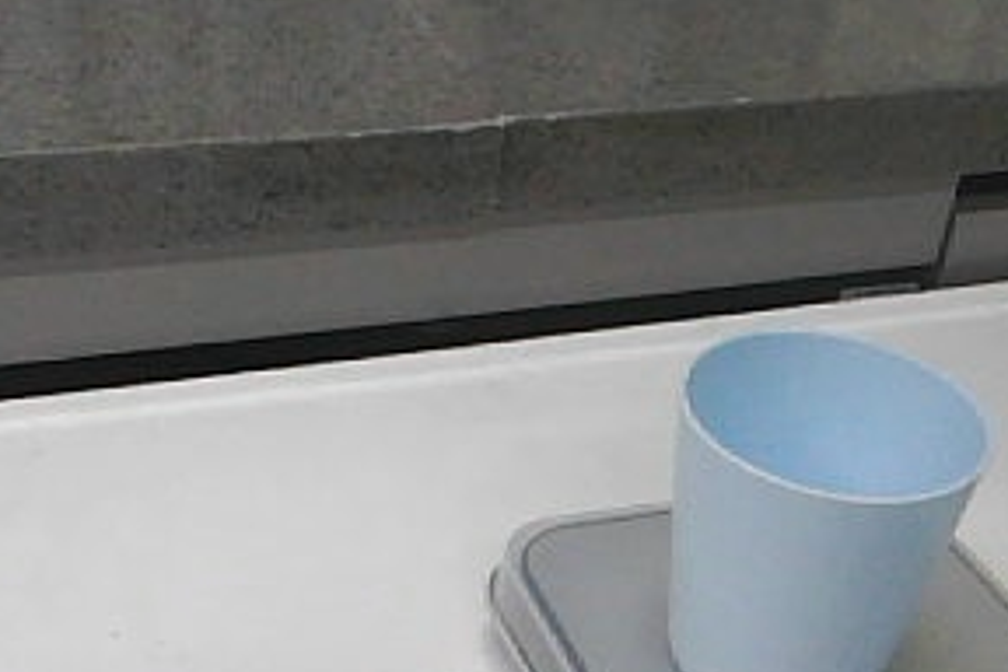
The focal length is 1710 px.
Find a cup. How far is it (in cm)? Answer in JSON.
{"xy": [824, 456], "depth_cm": 45.4}
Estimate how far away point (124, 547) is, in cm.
54.5
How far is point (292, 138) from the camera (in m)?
0.579
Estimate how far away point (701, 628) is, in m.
0.441
